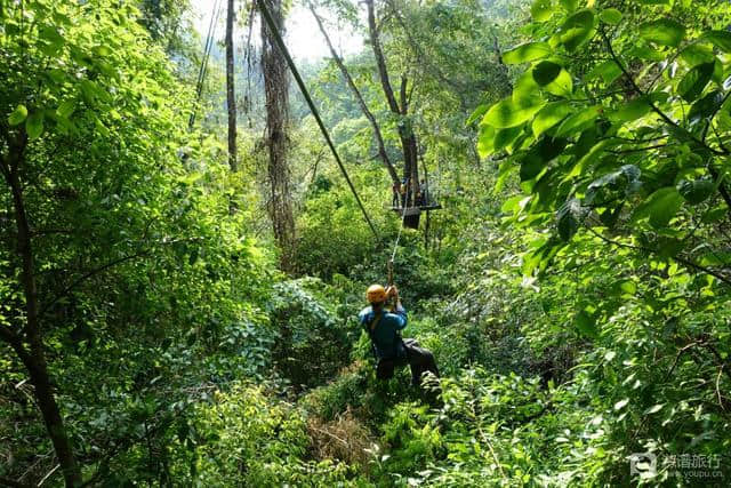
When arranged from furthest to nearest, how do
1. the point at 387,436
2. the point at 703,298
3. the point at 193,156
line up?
1. the point at 387,436
2. the point at 193,156
3. the point at 703,298

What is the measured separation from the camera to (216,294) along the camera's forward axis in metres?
2.16

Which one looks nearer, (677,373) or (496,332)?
(677,373)

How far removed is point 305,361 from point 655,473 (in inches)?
214

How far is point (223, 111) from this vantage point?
1142 cm

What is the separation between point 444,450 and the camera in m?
3.34

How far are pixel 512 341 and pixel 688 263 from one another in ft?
18.1

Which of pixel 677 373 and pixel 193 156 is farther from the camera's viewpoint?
pixel 193 156

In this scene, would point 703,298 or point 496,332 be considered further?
point 496,332

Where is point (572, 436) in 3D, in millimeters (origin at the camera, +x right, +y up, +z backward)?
(947, -876, -2174)

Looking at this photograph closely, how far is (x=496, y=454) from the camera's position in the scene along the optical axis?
232cm

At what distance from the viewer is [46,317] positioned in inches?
80.4

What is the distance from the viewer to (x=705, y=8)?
8.95ft

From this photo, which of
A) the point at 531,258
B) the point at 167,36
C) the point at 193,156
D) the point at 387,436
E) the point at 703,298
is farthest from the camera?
the point at 167,36

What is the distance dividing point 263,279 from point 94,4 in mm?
1545

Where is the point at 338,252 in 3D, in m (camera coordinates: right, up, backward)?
(-0.60, -0.18, -10.58)

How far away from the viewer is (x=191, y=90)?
2.88 m

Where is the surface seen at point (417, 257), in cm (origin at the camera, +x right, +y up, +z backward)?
(111, -29, -1020)

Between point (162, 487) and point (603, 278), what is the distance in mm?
1848

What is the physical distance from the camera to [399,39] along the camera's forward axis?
1007 centimetres

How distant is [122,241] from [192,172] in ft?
2.27

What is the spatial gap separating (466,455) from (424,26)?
29.2 feet

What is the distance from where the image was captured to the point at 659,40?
2.07ft
